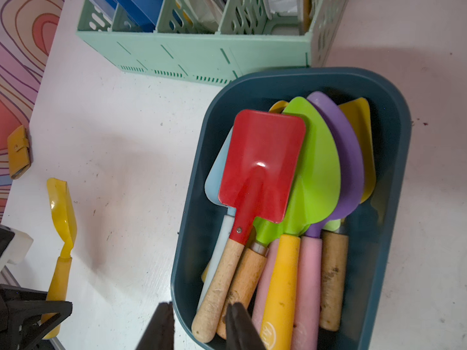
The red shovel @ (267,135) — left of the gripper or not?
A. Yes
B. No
B
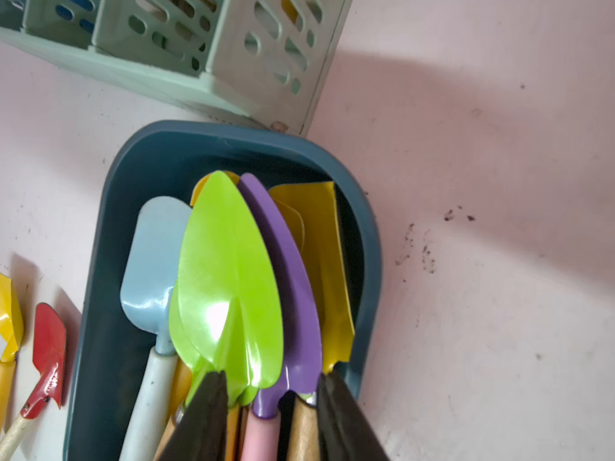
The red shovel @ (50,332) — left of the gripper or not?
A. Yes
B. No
A
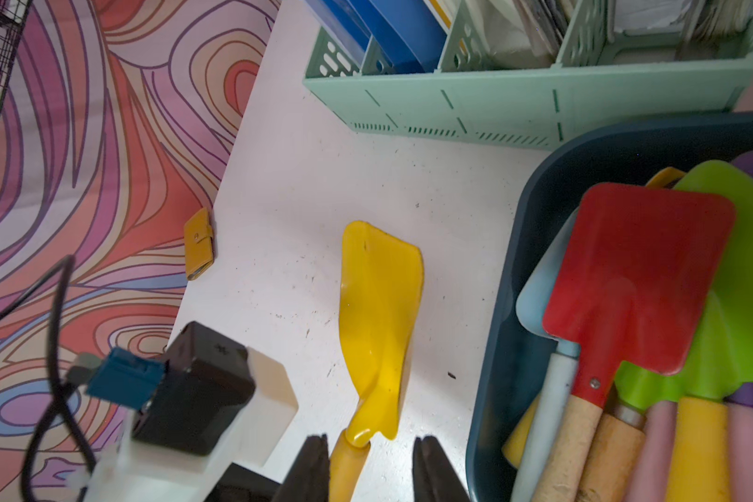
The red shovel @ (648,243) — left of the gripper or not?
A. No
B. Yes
A
